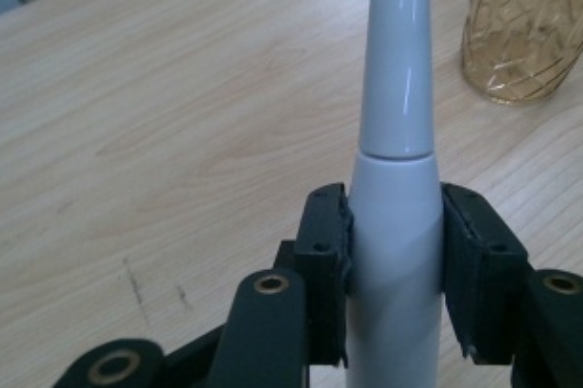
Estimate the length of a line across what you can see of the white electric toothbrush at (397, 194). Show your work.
True span ≈ 1.9 cm
Opposite edges: (350, 194), (440, 194)
Span in the image = 440 − 350 = 90 px
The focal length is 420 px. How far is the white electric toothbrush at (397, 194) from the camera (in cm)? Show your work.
Distance = focal length × true span ÷ span in the image = 420 × 1.9 ÷ 90 = 8.9 cm
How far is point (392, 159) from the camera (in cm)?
8.4
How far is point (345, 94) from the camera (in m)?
0.281
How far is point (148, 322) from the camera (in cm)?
21.6
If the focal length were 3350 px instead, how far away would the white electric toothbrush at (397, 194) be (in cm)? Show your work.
Distance = focal length × true span ÷ span in the image = 3350 × 1.9 ÷ 90 = 70.7 cm
